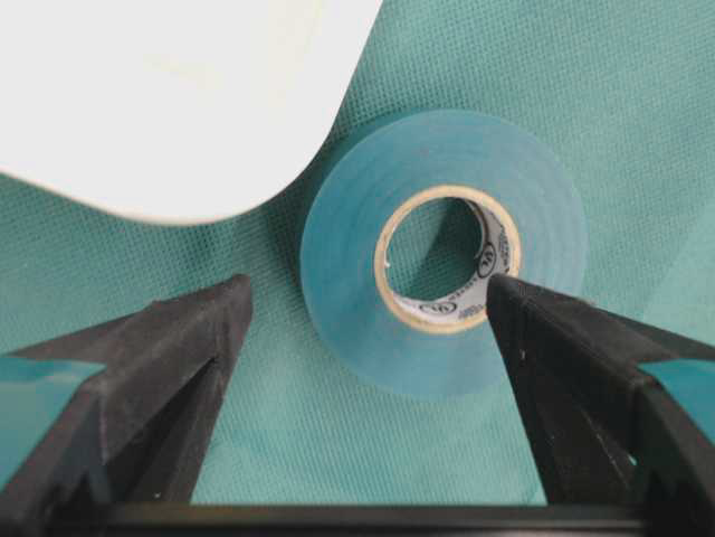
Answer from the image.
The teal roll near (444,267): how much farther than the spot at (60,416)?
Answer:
4.1in.
